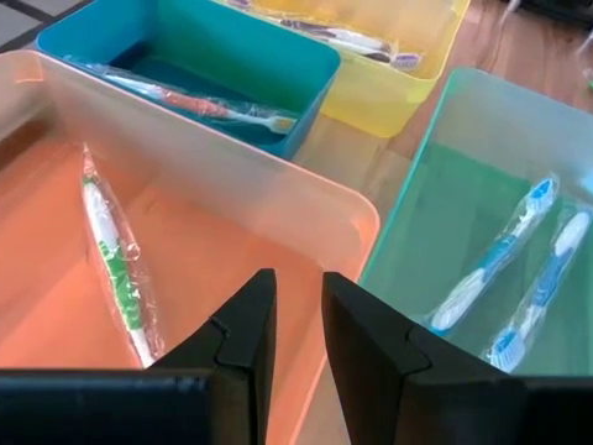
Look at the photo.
> How much further away from here is point (114, 189) than the green brush located at (119, 275)?
~4.5 cm.
> What's the camera's distance to point (391, 104)?
~33.3 cm.
> camera to point (80, 291) distance pls
~23.1 cm.
